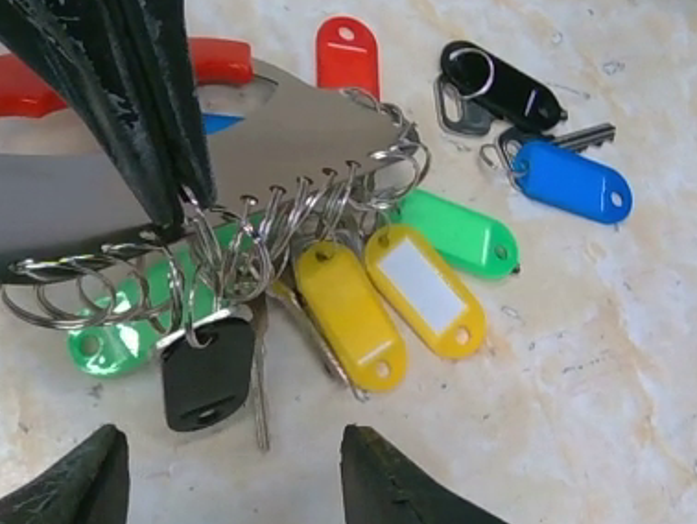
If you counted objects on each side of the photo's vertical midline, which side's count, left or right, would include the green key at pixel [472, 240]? Right.
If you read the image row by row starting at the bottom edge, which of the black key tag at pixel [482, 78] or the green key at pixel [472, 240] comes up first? The green key.
